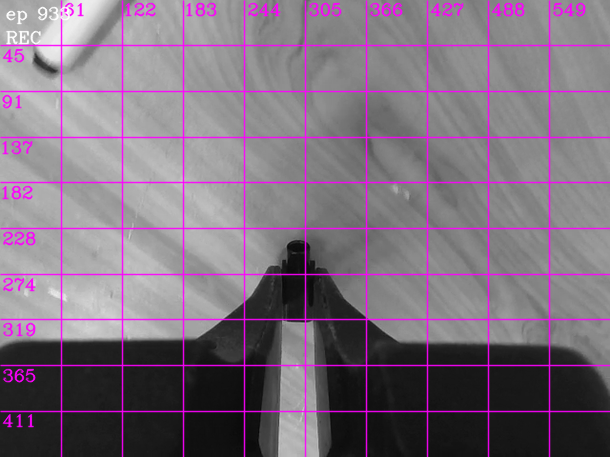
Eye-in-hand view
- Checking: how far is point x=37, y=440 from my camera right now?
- Around 0.029 m.
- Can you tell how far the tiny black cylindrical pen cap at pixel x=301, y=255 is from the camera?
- Around 0.139 m.
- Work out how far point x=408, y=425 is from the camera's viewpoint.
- Around 0.033 m.
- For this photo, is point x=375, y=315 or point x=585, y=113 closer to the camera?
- Point x=585, y=113.
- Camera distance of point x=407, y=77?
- Around 0.118 m.
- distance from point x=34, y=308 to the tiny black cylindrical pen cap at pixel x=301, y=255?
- Around 0.127 m.
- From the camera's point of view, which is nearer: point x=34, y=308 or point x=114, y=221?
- Point x=114, y=221.
